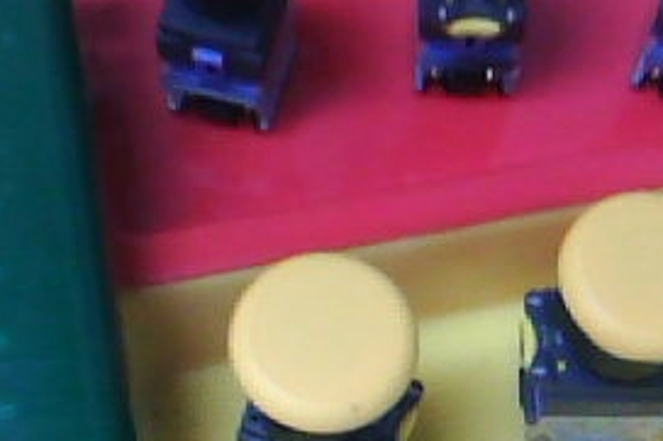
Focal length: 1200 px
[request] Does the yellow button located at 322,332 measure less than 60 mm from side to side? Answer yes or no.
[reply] Yes
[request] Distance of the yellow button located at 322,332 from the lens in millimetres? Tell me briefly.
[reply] Around 239 mm.
